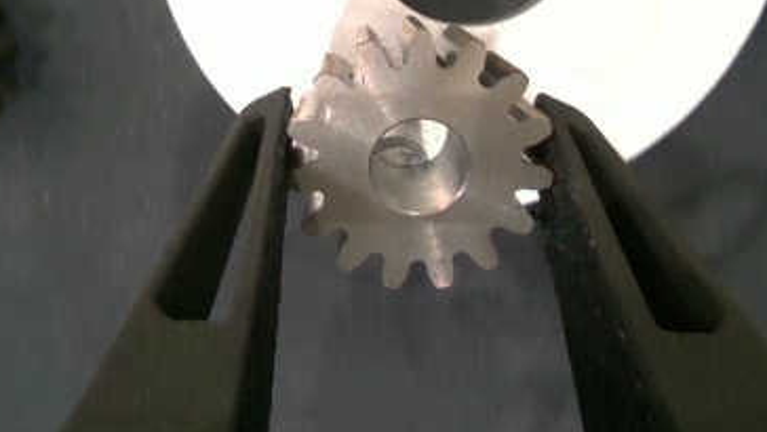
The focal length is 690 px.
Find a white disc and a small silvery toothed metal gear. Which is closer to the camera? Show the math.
White disc: at (626, 41), depth ≈ 15.0 cm
Small silvery toothed metal gear: at (416, 129), depth ≈ 11.6 cm
Depths: 11.6 < 15.0
Answer: small silvery toothed metal gear
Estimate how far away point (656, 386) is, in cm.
7.1
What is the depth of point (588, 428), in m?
0.091
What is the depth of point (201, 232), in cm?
9.0
